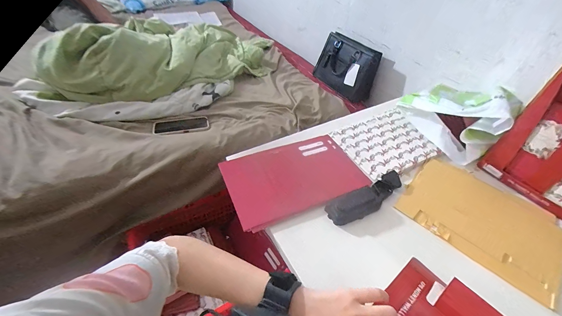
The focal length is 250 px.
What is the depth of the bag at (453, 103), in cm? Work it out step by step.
Edge pixels: (397, 104), (523, 104)
Physical span ≈ 32.0 cm
Span in pixels = 523 − 397 = 126 px
Distance from the camera = focal length × physical span ÷ span in pixels = 250 × 32.0 ÷ 126 = 63.5 cm
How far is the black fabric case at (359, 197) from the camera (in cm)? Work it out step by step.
Edge pixels: (328, 217), (401, 182)
Physical span ≈ 16.0 cm
Span in pixels = √((401 − 328)² + (217 − 182)²) = 81 px
Distance from the camera = focal length × physical span ÷ span in pixels = 250 × 16.0 ÷ 81 = 49.4 cm
